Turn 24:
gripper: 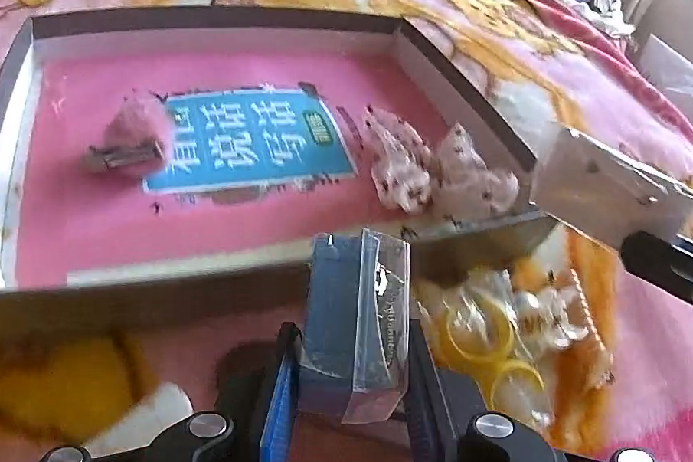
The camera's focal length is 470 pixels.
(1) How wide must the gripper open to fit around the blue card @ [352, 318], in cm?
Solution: 2.3cm
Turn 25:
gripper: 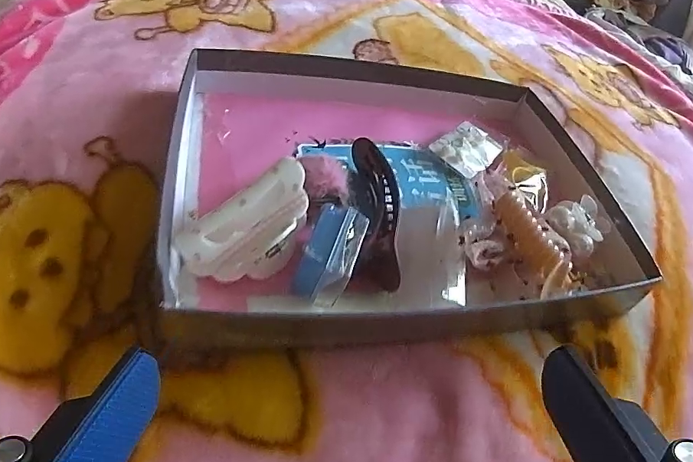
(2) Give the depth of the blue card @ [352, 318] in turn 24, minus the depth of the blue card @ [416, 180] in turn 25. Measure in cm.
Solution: -22.0cm
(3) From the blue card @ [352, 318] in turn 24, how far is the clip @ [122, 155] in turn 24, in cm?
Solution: 16.5cm
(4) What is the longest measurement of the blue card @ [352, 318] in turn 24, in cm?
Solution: 4.7cm
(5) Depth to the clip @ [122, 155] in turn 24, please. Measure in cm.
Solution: 21.4cm
